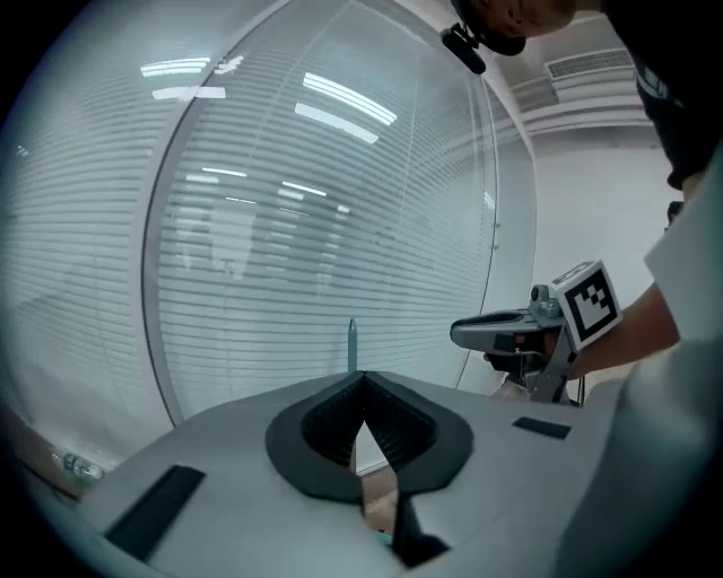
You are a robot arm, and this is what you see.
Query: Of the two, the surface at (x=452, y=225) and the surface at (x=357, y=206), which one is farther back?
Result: the surface at (x=452, y=225)
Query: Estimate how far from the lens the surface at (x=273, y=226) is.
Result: 0.288 m
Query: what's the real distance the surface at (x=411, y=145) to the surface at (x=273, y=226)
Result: 0.434 m
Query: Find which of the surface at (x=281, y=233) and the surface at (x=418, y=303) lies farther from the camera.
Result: the surface at (x=418, y=303)
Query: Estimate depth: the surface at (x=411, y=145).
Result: 0.392 m
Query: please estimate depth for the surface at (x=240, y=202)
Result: 0.250 m
